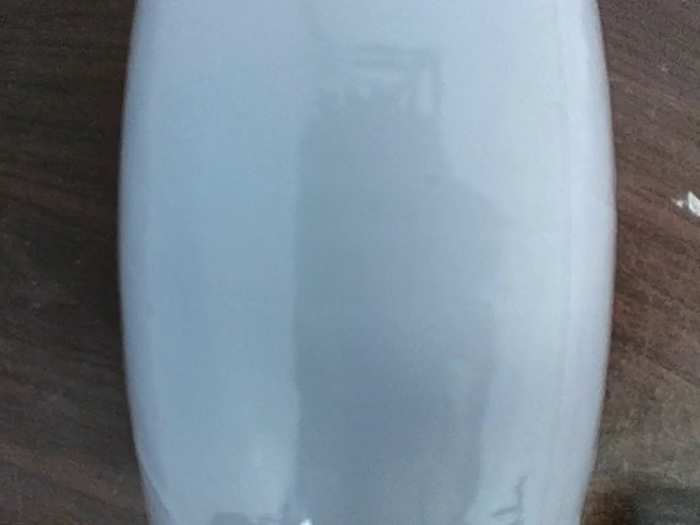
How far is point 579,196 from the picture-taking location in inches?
3.97

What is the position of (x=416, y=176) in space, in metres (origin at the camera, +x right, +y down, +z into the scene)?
(0.009, -0.011, 0.058)

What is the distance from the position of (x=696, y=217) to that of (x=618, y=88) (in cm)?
4.4

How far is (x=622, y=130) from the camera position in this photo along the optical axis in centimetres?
10.3

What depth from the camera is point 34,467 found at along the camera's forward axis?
3.99 inches

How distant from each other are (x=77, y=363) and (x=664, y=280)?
15.9 cm

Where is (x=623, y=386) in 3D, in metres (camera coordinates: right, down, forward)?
(0.075, 0.033, 0.105)

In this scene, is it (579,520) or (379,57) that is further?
(579,520)

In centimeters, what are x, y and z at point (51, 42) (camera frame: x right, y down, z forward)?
(-8.2, -6.2, 9.8)

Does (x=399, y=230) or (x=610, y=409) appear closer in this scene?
(x=399, y=230)

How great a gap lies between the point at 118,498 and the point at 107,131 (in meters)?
0.097

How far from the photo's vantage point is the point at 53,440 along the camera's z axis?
101 millimetres

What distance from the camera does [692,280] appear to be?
0.105 metres

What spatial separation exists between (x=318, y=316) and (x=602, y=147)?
0.292 ft

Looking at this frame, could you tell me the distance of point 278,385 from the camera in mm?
58

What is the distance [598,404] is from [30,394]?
0.155 m

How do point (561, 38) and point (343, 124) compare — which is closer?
point (343, 124)

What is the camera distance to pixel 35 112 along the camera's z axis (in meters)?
0.098

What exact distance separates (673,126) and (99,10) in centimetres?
16.3

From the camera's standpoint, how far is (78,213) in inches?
3.93

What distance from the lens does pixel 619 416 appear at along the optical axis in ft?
0.347
